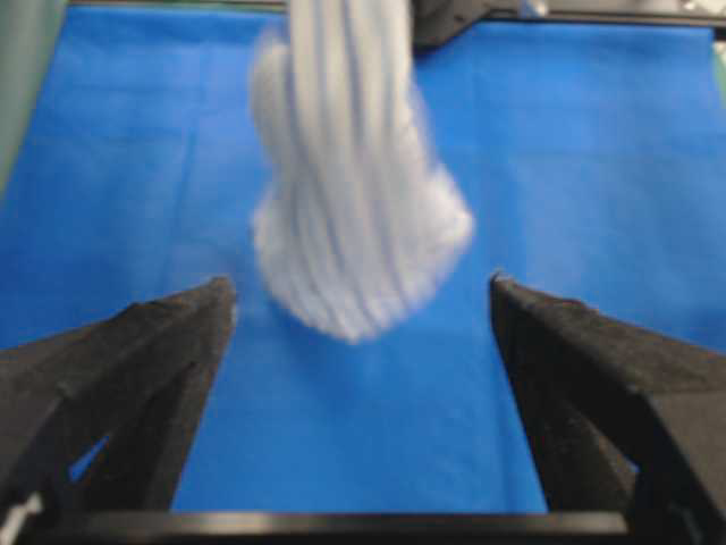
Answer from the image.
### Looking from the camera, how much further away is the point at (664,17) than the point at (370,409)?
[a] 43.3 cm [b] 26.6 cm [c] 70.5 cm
b

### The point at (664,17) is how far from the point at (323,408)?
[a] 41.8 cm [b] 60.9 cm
b

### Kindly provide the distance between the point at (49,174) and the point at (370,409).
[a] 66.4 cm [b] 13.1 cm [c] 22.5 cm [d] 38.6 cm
d

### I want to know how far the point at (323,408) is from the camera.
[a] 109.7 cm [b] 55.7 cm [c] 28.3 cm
b

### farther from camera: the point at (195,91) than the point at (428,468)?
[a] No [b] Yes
b

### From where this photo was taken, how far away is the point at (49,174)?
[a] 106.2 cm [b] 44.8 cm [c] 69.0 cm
c

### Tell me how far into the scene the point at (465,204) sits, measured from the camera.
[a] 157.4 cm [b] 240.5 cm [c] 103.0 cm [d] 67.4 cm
d

